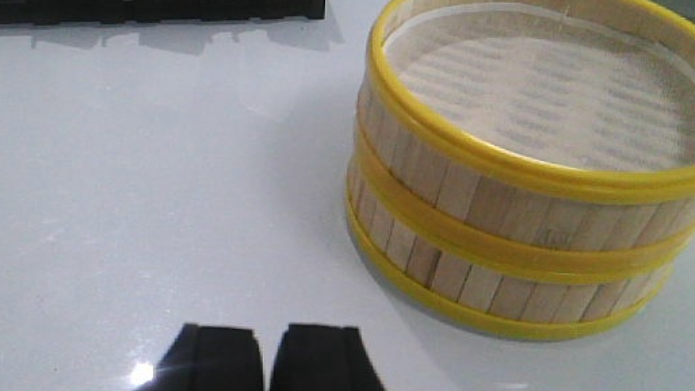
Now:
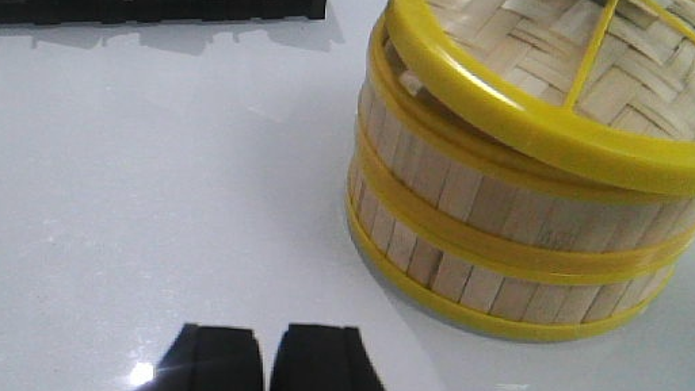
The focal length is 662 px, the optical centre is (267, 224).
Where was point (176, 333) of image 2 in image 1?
[176, 333]
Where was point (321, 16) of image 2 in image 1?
[321, 16]
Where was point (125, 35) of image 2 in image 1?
[124, 35]
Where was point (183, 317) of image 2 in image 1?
[183, 316]
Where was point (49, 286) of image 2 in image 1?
[49, 285]
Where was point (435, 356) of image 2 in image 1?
[434, 355]
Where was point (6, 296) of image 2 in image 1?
[5, 296]
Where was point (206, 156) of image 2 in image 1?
[205, 156]
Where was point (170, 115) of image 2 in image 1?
[169, 115]
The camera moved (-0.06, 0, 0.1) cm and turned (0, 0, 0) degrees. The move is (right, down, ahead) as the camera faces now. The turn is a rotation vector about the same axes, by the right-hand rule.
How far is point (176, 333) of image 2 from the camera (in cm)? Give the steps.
Same point in image 1: (176, 333)
Lens distortion: small
Corrected for the turn = (176, 333) rotated by (0, 0, 0) degrees = (176, 333)
Shift in x = 176 - 176 = 0 px, too small to triangulate
Depth by eye: about 38.7 cm
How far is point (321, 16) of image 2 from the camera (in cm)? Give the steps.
Same point in image 1: (321, 16)
Lens distortion: small
Corrected for the turn = (321, 16) rotated by (0, 0, 0) degrees = (321, 16)
Shift in x = 321 - 321 = 0 px, too small to triangulate
Depth by eye: about 65.1 cm
